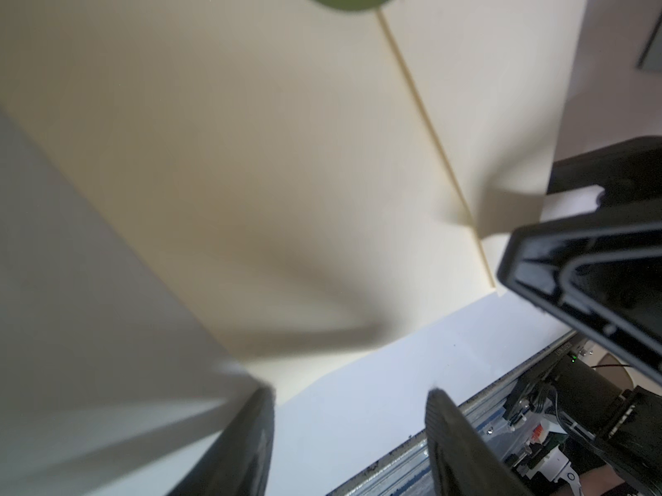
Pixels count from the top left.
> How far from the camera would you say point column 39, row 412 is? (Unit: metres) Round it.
0.07 metres
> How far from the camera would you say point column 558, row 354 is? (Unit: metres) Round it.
0.32 metres
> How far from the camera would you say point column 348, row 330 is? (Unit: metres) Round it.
0.10 metres
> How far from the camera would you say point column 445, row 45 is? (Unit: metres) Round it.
0.06 metres
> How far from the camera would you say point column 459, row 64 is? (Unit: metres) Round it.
0.06 metres
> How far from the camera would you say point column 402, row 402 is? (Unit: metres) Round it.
0.16 metres
